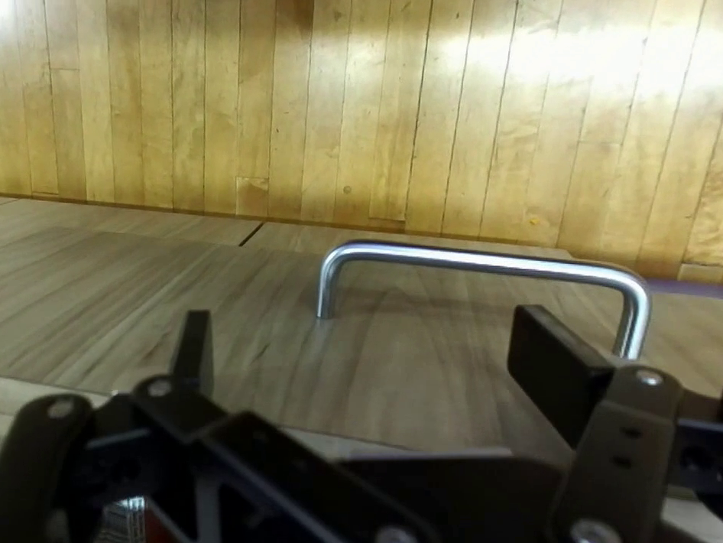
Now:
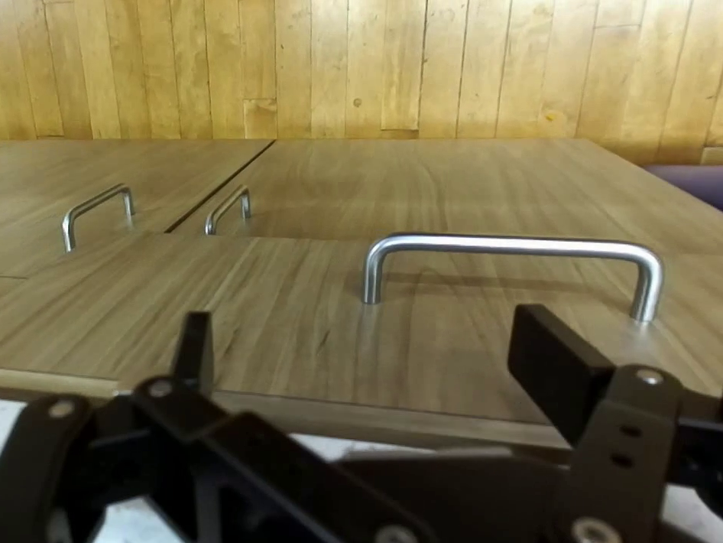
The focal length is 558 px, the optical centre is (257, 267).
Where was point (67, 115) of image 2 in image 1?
[63, 176]
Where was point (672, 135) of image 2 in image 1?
[650, 250]
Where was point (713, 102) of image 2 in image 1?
[691, 222]
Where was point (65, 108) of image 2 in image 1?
[62, 168]
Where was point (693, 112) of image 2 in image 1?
[671, 230]
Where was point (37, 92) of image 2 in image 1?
[36, 151]
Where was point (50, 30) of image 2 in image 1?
[54, 94]
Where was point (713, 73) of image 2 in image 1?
[691, 195]
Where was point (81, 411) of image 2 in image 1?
on the gripper
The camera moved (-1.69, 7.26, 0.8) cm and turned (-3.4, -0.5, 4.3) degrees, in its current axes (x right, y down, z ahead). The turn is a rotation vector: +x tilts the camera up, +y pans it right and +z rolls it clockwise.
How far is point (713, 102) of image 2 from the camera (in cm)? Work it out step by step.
Match in image 1: (691, 222)
Lens distortion: small
Without the rotation = (691, 222) rotated by (3.4, 0.5, -4.3) degrees = (697, 155)
Disparity in y = 155 - 102 = 53 px
Pixels from centre = 155 - 267 = -112 px
Depth = (focal length * move down - pixels from centre * move ahead) / disparity = (558 * 7.26 - (-112) * 0.8) / 53 = (4051.08 - (-89.6)) / 53 = 4140.68 / 53 = 78.1 cm
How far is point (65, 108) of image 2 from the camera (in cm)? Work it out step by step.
Match in image 1: (62, 168)
Lens distortion: small
Without the rotation = (62, 168) rotated by (3.4, 0.5, -4.3) degrees = (57, 149)
Disparity in y = 149 - 108 = 41 px
Pixels from centre = 149 - 267 = -118 px
Depth = (focal length * move down - pixels from centre * move ahead) / disparity = (558 * 7.26 - (-118) * 0.8) / 41 = (4051.08 - (-94.4)) / 41 = 4145.48 / 41 = 101.1 cm
